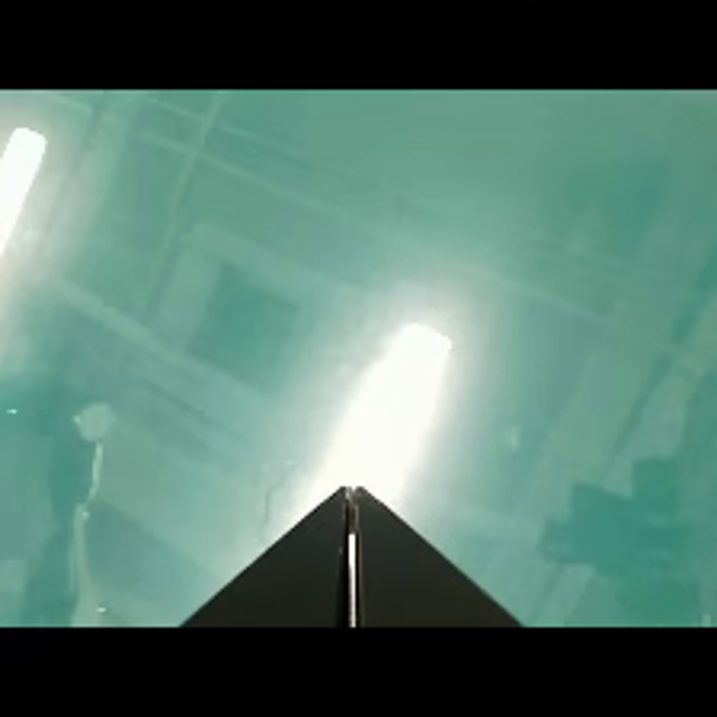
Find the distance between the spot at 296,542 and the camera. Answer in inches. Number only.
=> 5.2
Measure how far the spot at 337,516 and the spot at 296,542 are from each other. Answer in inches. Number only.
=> 0.6
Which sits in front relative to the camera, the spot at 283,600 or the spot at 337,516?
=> spot at 283,600
